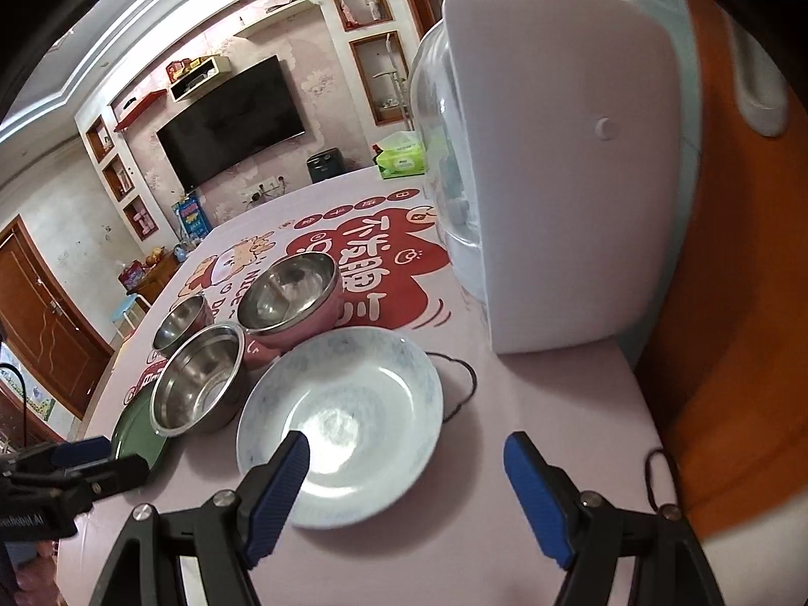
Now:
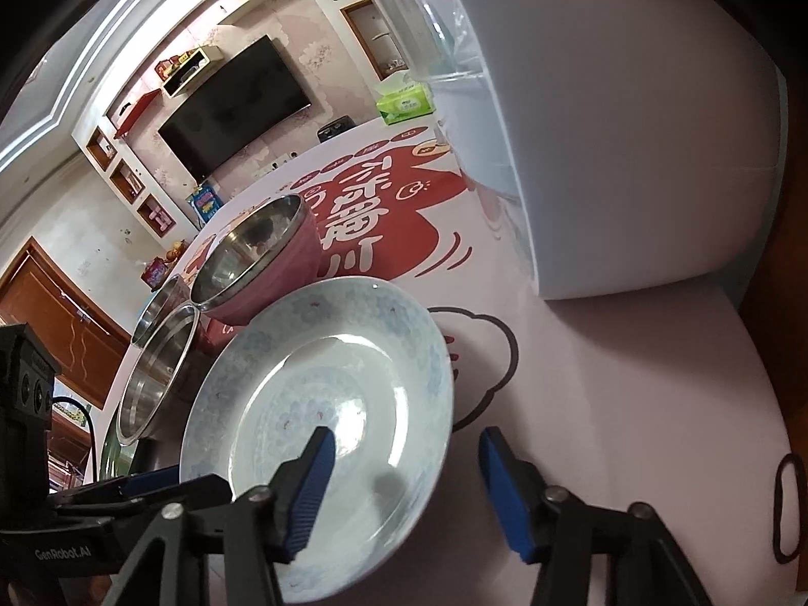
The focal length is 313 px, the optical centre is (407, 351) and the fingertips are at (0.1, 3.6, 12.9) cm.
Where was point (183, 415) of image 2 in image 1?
[224, 413]
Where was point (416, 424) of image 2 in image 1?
[417, 419]
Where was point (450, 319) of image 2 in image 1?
[435, 360]
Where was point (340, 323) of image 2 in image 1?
[362, 356]
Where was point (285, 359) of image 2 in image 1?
[320, 377]
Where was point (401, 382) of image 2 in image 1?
[407, 395]
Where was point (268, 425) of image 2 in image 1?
[308, 422]
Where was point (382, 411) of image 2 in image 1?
[394, 411]
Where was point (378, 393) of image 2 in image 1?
[391, 401]
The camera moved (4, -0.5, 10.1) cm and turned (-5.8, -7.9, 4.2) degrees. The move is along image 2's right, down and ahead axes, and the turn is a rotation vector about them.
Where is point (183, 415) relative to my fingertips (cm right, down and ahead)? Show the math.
Same point in image 1: (224, 413)
Lens distortion: too large to triangulate
Depth by eye: about 20.2 cm
Right of the camera: about -18.1 cm
Down from the camera: about 5.2 cm
From the fingertips = (right, down, depth) - fingertips = (-18.1, 5.2, 20.2) - (0.1, 3.6, 12.9) = (-18.2, 1.6, 7.3) cm
Is that point where the fingertips would close? no
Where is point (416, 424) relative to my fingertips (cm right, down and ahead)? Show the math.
Same point in image 1: (417, 419)
Lens distortion: small
Corrected for the turn = (417, 419) rotated by (5.8, 7.9, -4.2) degrees = (464, 385)
Shift in x = 464 - 416 = 48 px
Pixels from centre = 464 - 407 = 57 px
Depth = (focal length * move right - pixels from centre * move ahead) / shift = (313 * 4 - 57 * 10.1) / 48 = (1252 - 575.7) / 48 = 676.3 / 48 = 14.1 cm
Right of the camera = (x - centre x) * depth / focal length = (416 - 407) * 14.1 / 313 = 0.4 cm
Down from the camera = (y - centre y) * depth / focal length = (424 - 351) * 14.1 / 313 = 3.3 cm
From the fingertips = (right, down, depth) - fingertips = (0.4, 3.3, 14.1) - (0.1, 3.6, 12.9) = (0.3, -0.3, 1.2) cm
Is that point where the fingertips would close? maybe
